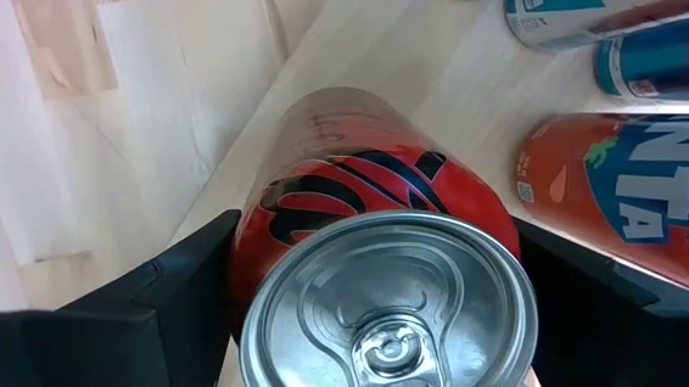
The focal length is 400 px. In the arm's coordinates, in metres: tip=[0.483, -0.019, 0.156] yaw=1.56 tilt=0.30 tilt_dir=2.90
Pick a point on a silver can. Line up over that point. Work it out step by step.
Silver can: pixel (393, 306)
Spot straight below the gripper: (379, 231)
Offset right in the image ≈ -0.004 m
Offset up in the image ≈ -0.004 m
Image right, in the arm's axes = (cos(yaw), sin(yaw)) = (cos(1.56), sin(1.56)) = (0.011, 1.000)
Image up, in the arm's axes = (-sin(yaw), cos(yaw)) = (-1.000, 0.011)
Move = offset right * image right + offset up * image up = -0.004 * (0.011, 1.000) + (-0.004) * (-1.000, 0.011) = (0.004, -0.004) m
Goal = tip + move = (0.483, -0.019) + (0.004, -0.004) = (0.487, -0.023) m
Length of the move = sqrt(0.004^2 + (-0.004)^2) = 0.006 m
Lined up to begin with (within 0.02 m)? 0.006 < 0.02, so yes
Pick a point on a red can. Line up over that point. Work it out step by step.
Red can: pixel (352, 163)
Spot straight below the gripper: (379, 231)
Offset right in the image ≈ -0.011 m
Offset up in the image ≈ 0.021 m
Image right, in the arm's axes = (cos(yaw), sin(yaw)) = (cos(1.56), sin(1.56)) = (0.011, 1.000)
Image up, in the arm's axes = (-sin(yaw), cos(yaw)) = (-1.000, 0.011)
Move = offset right * image right + offset up * image up = -0.011 * (0.011, 1.000) + 0.021 * (-1.000, 0.011) = (-0.021, -0.011) m
Goal = tip + move = (0.483, -0.019) + (-0.021, -0.011) = (0.462, -0.030) m
Length of the move = sqrt((-0.021)^2 + (-0.011)^2) = 0.024 m
Lined up to begin with (within 0.02 m)? 0.024 >= 0.02, so no
